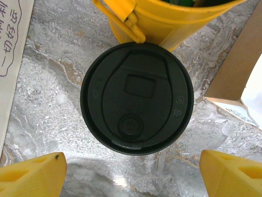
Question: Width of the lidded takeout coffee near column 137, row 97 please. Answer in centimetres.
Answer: 8.4

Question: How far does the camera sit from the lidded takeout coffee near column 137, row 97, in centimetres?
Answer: 11.2

